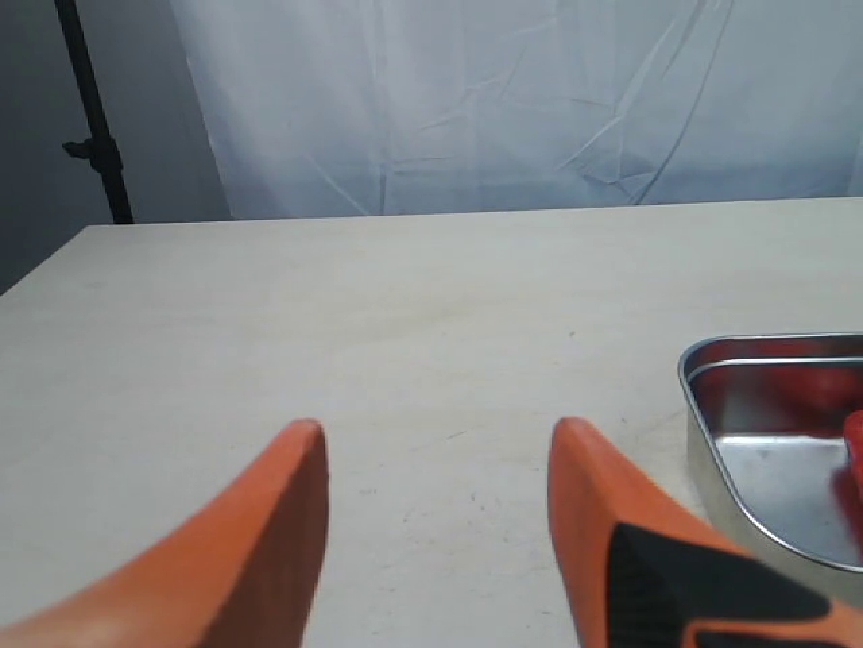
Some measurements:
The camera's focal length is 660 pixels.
Lining my fingers up with the box near (701, 373) takes a sideways move of 0.15 metres right.
